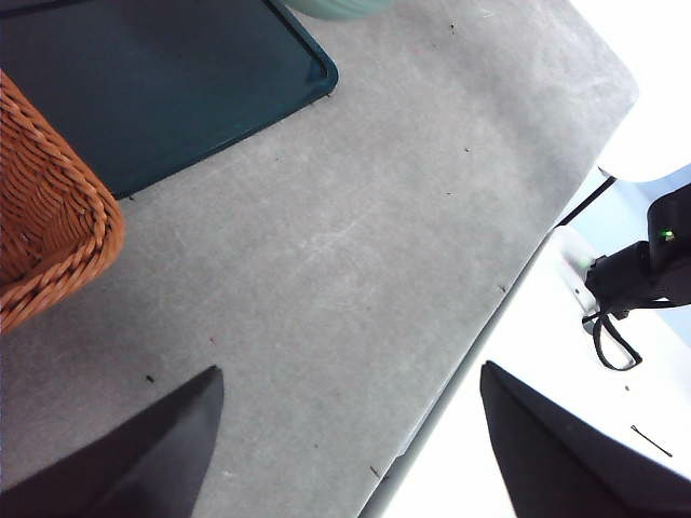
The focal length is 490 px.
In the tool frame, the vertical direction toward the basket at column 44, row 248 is down.
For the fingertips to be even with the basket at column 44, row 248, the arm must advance 157 mm.
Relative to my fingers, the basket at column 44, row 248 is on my left.
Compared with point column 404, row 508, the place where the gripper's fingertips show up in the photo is higher.
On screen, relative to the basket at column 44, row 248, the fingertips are lower.
